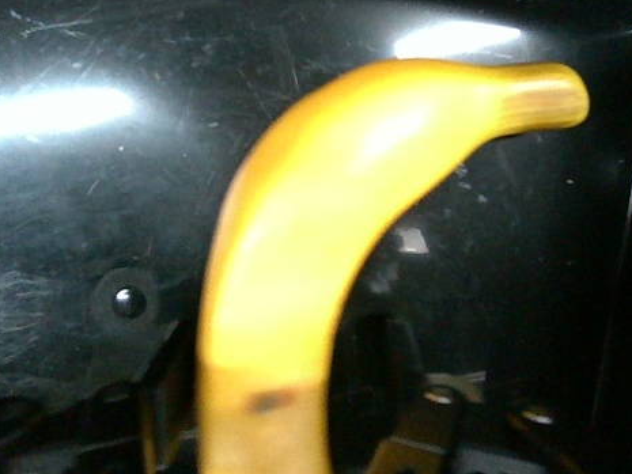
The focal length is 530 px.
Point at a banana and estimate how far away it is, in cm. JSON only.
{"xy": [321, 216], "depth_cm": 12.4}
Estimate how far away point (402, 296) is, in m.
0.162
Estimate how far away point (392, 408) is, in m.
0.125
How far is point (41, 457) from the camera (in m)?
0.103
